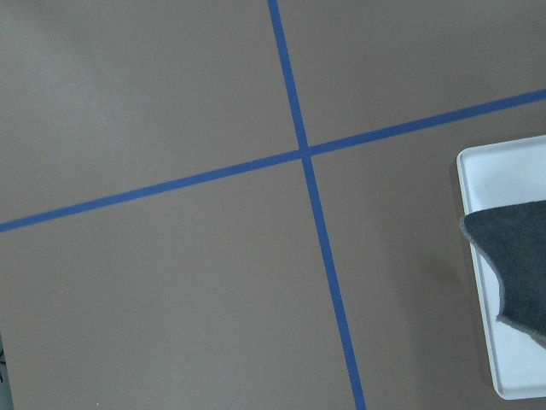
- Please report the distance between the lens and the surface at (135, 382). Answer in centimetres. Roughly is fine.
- I'd say 44 centimeters.
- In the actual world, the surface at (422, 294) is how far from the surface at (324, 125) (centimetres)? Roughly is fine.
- Around 20 centimeters.
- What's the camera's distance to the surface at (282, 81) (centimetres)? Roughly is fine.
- 43 centimeters or so.
